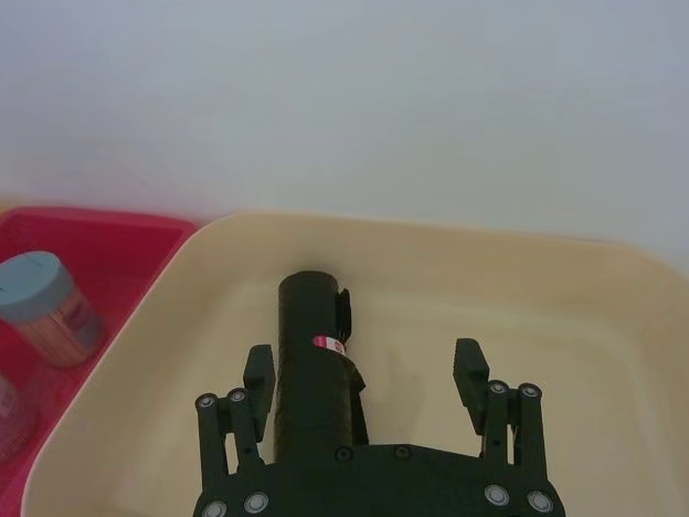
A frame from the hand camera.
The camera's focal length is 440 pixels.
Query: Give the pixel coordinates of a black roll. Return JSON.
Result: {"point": [315, 363]}
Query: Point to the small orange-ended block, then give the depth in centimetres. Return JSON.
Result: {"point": null, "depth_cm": null}
